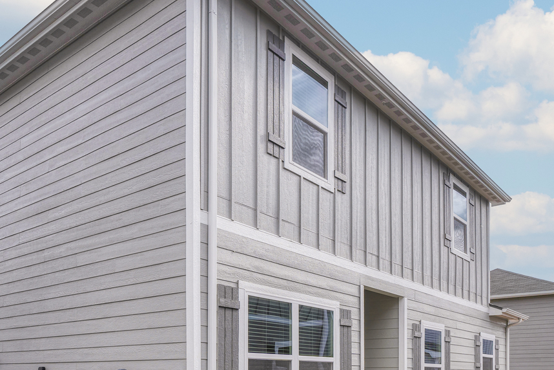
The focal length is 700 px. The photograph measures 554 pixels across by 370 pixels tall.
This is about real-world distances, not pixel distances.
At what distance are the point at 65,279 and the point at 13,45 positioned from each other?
3.99 metres

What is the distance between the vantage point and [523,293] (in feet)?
92.8

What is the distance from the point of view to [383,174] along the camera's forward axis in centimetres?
1382

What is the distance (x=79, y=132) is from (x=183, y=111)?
279cm

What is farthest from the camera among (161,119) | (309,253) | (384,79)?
(384,79)

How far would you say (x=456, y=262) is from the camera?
1782 cm

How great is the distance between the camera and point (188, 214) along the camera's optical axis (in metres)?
8.58

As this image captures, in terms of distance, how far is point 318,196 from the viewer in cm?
1139

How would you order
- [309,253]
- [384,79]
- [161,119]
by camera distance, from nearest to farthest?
1. [161,119]
2. [309,253]
3. [384,79]

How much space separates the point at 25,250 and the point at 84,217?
198cm

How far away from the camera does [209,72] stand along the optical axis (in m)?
9.11

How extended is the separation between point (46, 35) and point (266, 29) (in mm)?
3530

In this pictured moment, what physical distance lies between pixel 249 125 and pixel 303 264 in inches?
93.9

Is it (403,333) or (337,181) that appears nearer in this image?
(337,181)

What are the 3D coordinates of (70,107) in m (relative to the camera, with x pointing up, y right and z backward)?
(1.23, -3.29, -11.20)

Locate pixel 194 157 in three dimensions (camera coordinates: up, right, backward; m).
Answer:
(0.34, -1.02, -8.66)

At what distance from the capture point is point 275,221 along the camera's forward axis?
10166 mm

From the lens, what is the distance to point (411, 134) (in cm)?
1523

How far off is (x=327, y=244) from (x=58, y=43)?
5.43 meters

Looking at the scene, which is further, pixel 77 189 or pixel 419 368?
pixel 419 368

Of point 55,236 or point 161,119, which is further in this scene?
point 55,236

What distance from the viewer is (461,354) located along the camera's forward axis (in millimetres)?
17873

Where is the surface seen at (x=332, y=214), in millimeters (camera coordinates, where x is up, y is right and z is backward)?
(-498, 942, -11759)
